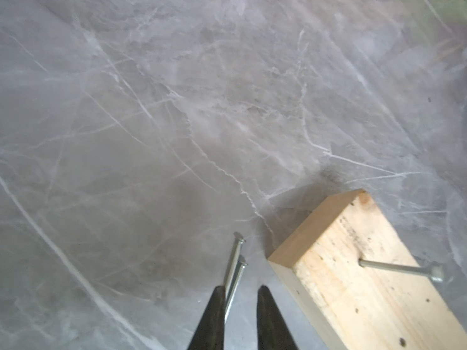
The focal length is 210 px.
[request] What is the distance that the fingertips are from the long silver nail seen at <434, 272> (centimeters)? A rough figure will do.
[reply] 9 cm.
